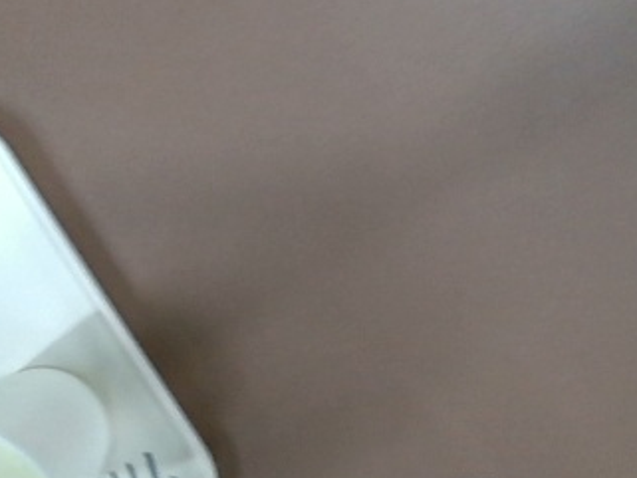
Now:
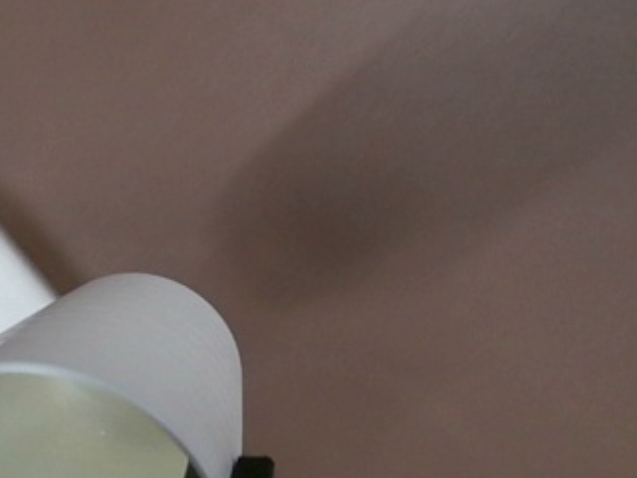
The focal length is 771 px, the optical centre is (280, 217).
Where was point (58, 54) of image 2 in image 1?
[81, 2]
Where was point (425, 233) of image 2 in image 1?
[385, 199]
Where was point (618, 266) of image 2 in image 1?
[553, 249]
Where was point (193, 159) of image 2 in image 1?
[188, 109]
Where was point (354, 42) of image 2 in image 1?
[341, 22]
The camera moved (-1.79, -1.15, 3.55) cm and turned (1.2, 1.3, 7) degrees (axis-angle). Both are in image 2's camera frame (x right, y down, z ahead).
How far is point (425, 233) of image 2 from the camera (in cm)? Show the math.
Match in image 1: (385, 199)
Lens distortion: small
Without the rotation = (385, 199) rotated by (-1.2, -1.3, -7) degrees = (365, 204)
Disparity in x = 365 - 425 = -60 px
Pixels from centre = 365 - 280 = 85 px
Depth = (focal length * move right - pixels from centre * move ahead) / disparity = (771 * (-1.79) - 85 * 3.55) / (-60) = (-1380.09 - 301.75) / (-60) = -1681.84 / (-60) = 28.0 cm
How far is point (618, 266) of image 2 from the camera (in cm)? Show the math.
Match in image 1: (553, 249)
Lens distortion: small
Without the rotation = (553, 249) rotated by (-1.2, -1.3, -7) degrees = (536, 233)
Disparity in x = 536 - 618 = -82 px
Pixels from centre = 536 - 280 = 256 px
Depth = (focal length * move right - pixels from centre * move ahead) / disparity = (771 * (-1.79) - 256 * 3.55) / (-82) = (-1380.09 - 908.8) / (-82) = -2288.89 / (-82) = 27.9 cm
